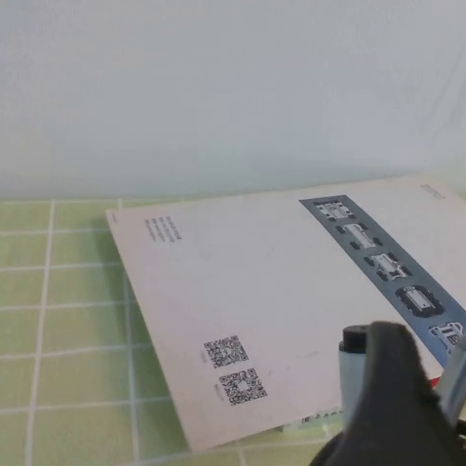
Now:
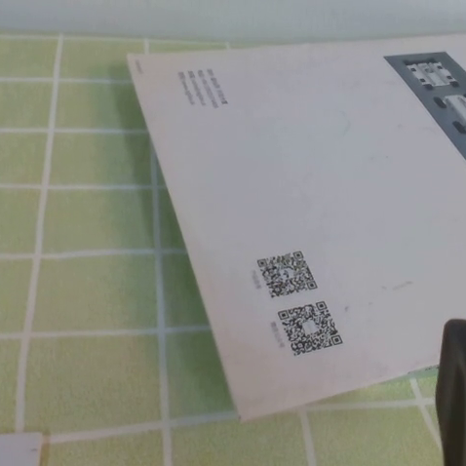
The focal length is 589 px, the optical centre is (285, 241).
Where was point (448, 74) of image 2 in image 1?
[347, 210]
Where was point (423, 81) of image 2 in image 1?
[328, 215]
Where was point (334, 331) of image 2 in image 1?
[261, 388]
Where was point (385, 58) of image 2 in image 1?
[300, 201]
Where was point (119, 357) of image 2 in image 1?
[101, 420]
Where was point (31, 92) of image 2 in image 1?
[31, 241]
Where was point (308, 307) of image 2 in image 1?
[242, 373]
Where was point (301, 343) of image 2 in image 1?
[236, 397]
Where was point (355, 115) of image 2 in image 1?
[277, 241]
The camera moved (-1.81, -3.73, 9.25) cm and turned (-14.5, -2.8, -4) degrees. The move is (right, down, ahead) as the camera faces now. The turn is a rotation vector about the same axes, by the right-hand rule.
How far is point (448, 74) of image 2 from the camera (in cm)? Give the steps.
Same point in image 1: (347, 210)
Lens distortion: small
Corrected for the turn = (347, 210) rotated by (14.5, 2.8, 4) degrees = (388, 60)
Parallax in x = 388 - 448 = -60 px
Pixels from centre = 388 - 285 = 103 px
Depth = (focal length * move right - pixels from centre * move ahead) / parallax = (589 * (-1.81) - 103 * 9.25) / (-60) = (-1066.09 - 952.75) / (-60) = -2018.84 / (-60) = 33.6 cm
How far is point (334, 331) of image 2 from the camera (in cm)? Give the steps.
Same point in image 1: (261, 388)
Lens distortion: small
Corrected for the turn = (261, 388) rotated by (14.5, 2.8, 4) degrees = (285, 235)
Parallax in y = 235 - 331 = -96 px
Pixels from centre = 235 - 241 = -6 px
Depth = (focal length * move down - pixels from centre * move ahead) / parallax = (589 * (-3.73) - (-6) * 9.25) / (-96) = (-2196.97 - (-55.5)) / (-96) = -2141.47 / (-96) = 22.3 cm
